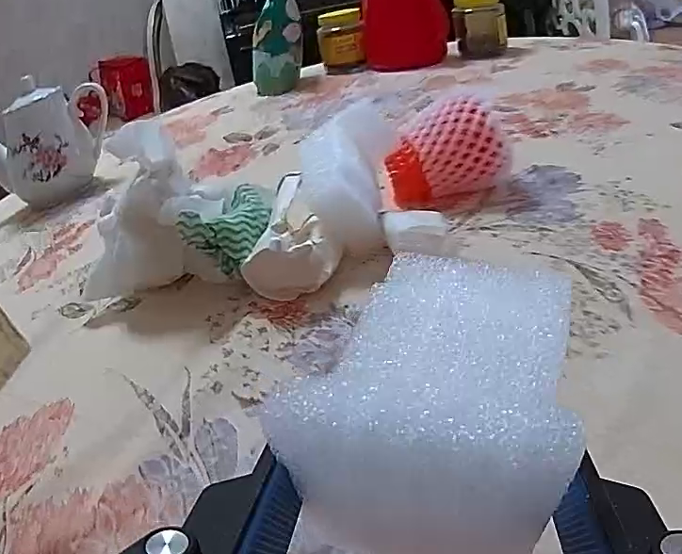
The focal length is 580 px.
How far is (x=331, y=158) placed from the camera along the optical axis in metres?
0.379

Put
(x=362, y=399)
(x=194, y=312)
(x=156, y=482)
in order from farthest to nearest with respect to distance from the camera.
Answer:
(x=194, y=312) > (x=156, y=482) > (x=362, y=399)

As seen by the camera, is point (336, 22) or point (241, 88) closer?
point (336, 22)

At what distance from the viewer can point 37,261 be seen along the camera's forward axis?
53.4 cm

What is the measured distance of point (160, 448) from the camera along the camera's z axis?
26.6cm

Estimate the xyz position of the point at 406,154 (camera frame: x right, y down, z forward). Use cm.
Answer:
(4.8, -9.1, 42.5)

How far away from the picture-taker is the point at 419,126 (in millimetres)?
424

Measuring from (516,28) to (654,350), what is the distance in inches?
105.91

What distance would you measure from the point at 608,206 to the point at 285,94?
2.180ft

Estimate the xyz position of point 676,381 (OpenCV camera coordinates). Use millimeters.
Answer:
(149, 47, 225)

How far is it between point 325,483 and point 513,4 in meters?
2.852

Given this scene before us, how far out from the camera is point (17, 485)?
0.261m

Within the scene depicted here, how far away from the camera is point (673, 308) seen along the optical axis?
0.883 ft

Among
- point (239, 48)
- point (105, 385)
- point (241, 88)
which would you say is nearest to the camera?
point (105, 385)

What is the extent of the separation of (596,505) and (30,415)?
332 mm

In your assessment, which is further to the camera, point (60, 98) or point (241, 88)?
point (241, 88)

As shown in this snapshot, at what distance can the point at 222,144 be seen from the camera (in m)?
0.726

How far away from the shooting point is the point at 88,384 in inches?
12.87

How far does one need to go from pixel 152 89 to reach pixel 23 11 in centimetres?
163.2

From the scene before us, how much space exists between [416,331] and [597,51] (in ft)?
2.975

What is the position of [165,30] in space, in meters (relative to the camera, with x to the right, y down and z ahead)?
(-0.934, -1.250, 2.704)

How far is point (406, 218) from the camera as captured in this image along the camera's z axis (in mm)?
365
